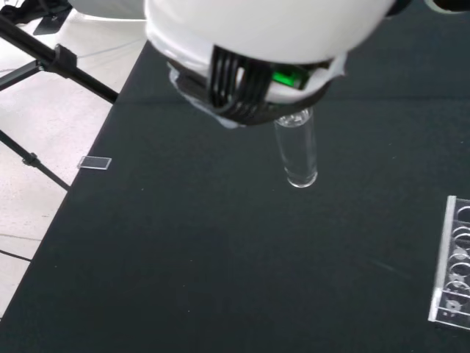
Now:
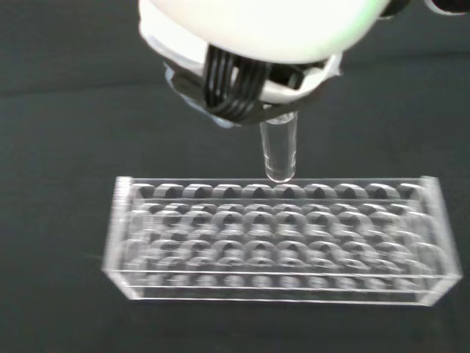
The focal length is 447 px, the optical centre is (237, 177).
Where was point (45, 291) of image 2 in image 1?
[342, 291]
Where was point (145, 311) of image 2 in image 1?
[448, 337]
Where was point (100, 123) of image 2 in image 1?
[394, 135]
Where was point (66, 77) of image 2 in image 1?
[358, 87]
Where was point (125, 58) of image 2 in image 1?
[421, 72]
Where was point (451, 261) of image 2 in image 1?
out of view
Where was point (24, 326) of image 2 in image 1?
[323, 320]
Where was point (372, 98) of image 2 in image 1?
out of view
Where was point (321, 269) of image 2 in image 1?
out of view
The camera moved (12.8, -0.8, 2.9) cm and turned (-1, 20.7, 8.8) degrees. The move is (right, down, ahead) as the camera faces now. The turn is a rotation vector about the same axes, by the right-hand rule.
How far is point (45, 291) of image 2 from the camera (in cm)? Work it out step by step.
Match in image 1: (342, 291)
Lens distortion: small
Corrected for the turn = (342, 291) rotated by (1, -20.7, -8.8) degrees = (194, 275)
Disparity in x = 194 − 45 = 149 px
Pixels from centre = 194 − 237 = -43 px
Depth = (focal length × move right − pixels from centre × move ahead) / disparity = (447 × 12.8 − (-43) × 2.9) / 149 = (5721.6 − (-124.7)) / 149 = 5846.3 / 149 = 39.2 cm
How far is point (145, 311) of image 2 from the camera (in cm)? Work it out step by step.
Match in image 1: (448, 337)
Lens distortion: small
Corrected for the turn = (448, 337) rotated by (1, -20.7, -8.8) degrees = (291, 294)
Disparity in x = 291 − 145 = 146 px
Pixels from centre = 291 − 237 = 54 px
Depth = (focal length × move right − pixels from centre × move ahead) / disparity = (447 × 12.8 − 54 × 2.9) / 146 = (5721.6 − 156.6) / 146 = 5565 / 146 = 38.1 cm
